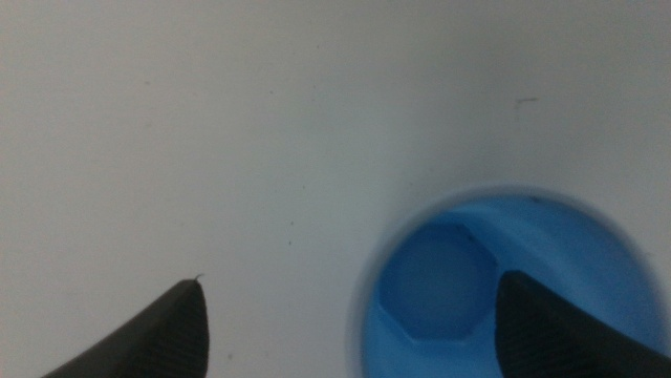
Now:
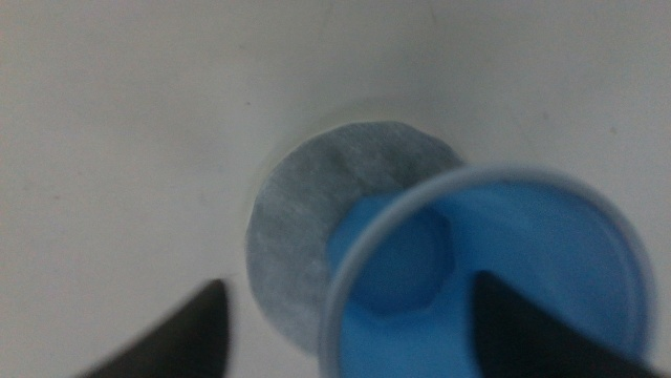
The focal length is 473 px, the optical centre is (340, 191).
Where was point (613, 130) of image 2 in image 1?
out of view
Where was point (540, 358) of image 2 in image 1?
on the gripper
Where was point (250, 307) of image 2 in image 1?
out of view
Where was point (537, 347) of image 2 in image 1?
on the gripper
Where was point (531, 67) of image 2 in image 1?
out of view
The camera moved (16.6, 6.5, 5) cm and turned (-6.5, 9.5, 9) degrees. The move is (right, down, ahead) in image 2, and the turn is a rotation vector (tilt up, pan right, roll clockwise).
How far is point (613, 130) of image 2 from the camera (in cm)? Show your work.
Same point in image 1: out of view, so can't triangulate
Depth ≈ 18.3 cm
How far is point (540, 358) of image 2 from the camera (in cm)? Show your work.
Same point in image 1: it moves with the camera, so can't triangulate
Depth ≈ 8.1 cm
